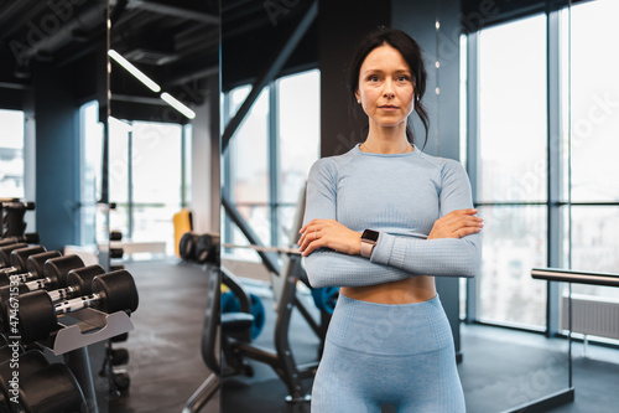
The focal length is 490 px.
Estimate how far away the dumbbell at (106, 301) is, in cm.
157.4
